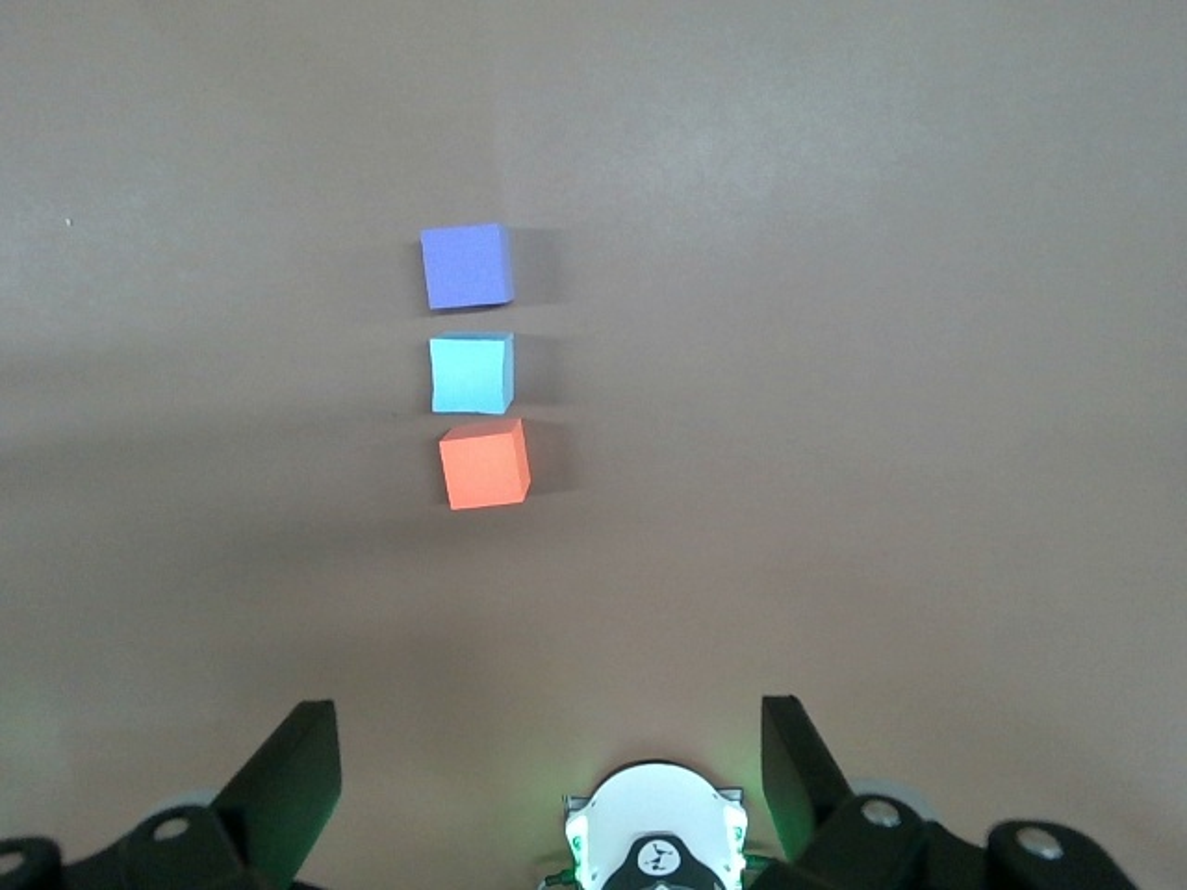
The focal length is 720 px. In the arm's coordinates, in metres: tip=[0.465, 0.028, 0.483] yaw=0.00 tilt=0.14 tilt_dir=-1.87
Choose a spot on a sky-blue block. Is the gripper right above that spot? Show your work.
Sky-blue block: pixel (472, 362)
Spot straight below the gripper: (601, 381)
Gap right in the picture ~ -0.103 m
Gap up in the picture ~ 0.025 m
Picture right, in the arm's axes = (cos(yaw), sin(yaw)) = (cos(0.00), sin(0.00)) = (1.000, 0.000)
Picture up, in the arm's axes = (-sin(yaw), cos(yaw)) = (0.000, 1.000)
Move = gap right * picture right + gap up * picture up = -0.103 * (1.000, 0.000) + 0.025 * (0.000, 1.000) = (-0.103, 0.025) m
Goal = tip + move = (0.465, 0.028) + (-0.103, 0.025) = (0.362, 0.053) m
Length of the move = sqrt((-0.103)**2 + 0.025**2) = 0.106 m
Lined up (within 0.02 m)? 0.106 >= 0.02, so no
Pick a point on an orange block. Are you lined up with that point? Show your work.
Orange block: pixel (485, 455)
Spot straight below the gripper: (601, 381)
Gap right in the picture ~ -0.095 m
Gap up in the picture ~ -0.051 m
Picture right, in the arm's axes = (cos(yaw), sin(yaw)) = (cos(0.00), sin(0.00)) = (1.000, 0.000)
Picture up, in the arm's axes = (-sin(yaw), cos(yaw)) = (0.000, 1.000)
Move = gap right * picture right + gap up * picture up = -0.095 * (1.000, 0.000) + (-0.051) * (0.000, 1.000) = (-0.095, -0.051) m
Goal = tip + move = (0.465, 0.028) + (-0.095, -0.051) = (0.370, -0.023) m
Length of the move = sqrt((-0.095)**2 + (-0.051)**2) = 0.108 m
Lined up (within 0.02 m)? 0.108 >= 0.02, so no
